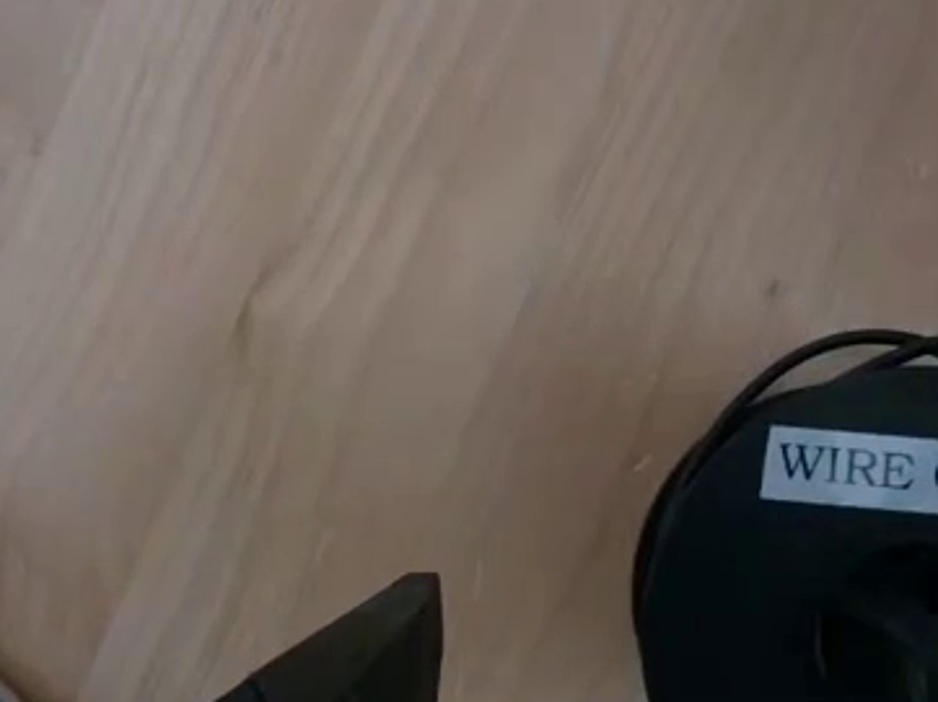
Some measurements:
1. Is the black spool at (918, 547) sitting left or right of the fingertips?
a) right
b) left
a
